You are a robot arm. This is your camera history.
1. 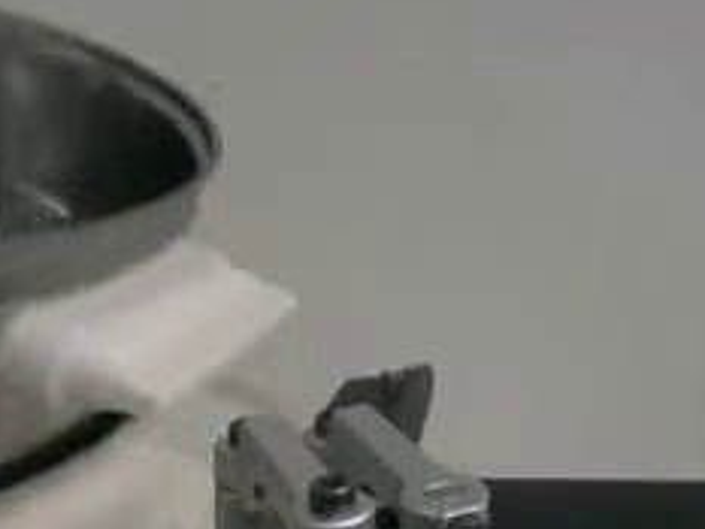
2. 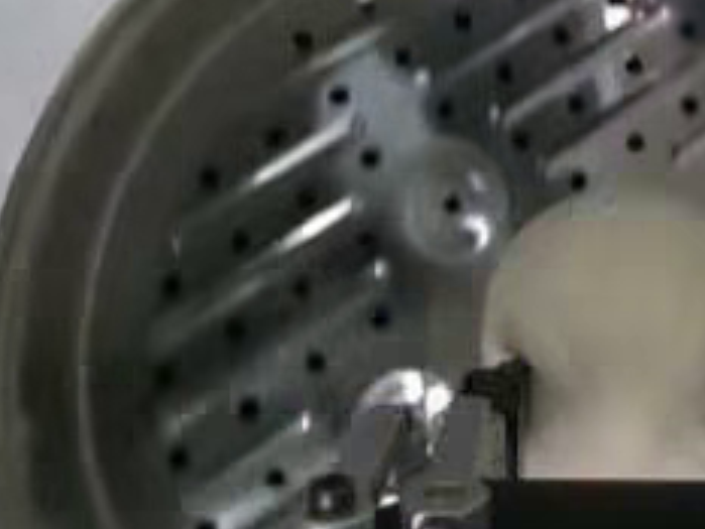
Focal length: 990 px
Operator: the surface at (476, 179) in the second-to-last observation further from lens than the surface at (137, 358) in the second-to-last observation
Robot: yes
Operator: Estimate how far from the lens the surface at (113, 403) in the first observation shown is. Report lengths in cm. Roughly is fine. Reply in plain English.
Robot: Relative to the camera, the surface at (113, 403) in the first observation shown sits at a depth of 27 cm.
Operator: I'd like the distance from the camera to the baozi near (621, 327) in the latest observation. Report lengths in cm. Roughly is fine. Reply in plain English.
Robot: The baozi near (621, 327) in the latest observation is at a depth of 23 cm.
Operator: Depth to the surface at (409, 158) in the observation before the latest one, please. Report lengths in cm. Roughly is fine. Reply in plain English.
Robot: The surface at (409, 158) in the observation before the latest one has a depth from the camera of 58 cm.
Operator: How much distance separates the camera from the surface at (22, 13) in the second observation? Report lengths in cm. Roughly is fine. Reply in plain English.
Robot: As far as I can tell, the surface at (22, 13) in the second observation is 49 cm from the camera.
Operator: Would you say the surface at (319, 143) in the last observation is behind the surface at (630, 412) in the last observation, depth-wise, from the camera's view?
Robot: yes
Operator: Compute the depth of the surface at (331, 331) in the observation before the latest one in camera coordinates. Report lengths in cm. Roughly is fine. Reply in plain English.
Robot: The camera sees the surface at (331, 331) in the observation before the latest one at a depth of 63 cm.
